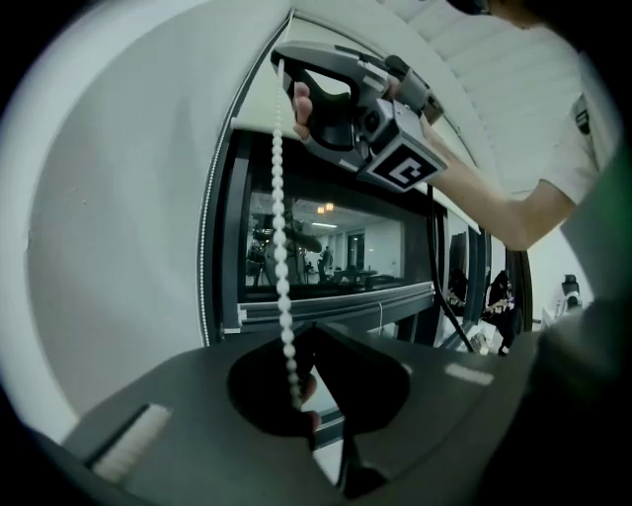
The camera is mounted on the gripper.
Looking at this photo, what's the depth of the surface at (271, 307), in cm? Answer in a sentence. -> The estimated depth of the surface at (271, 307) from the camera is 28.4 centimeters.
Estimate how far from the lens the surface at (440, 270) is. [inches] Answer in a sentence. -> The camera is separated from the surface at (440, 270) by 20.8 inches.
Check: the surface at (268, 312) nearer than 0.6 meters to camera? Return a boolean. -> true
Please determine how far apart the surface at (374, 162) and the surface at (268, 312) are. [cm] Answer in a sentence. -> The Euclidean distance from the surface at (374, 162) to the surface at (268, 312) measures 29.9 centimeters.
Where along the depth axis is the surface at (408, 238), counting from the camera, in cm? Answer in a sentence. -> The depth of the surface at (408, 238) is 50.5 centimeters.
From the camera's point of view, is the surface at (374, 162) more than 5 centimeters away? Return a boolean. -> true
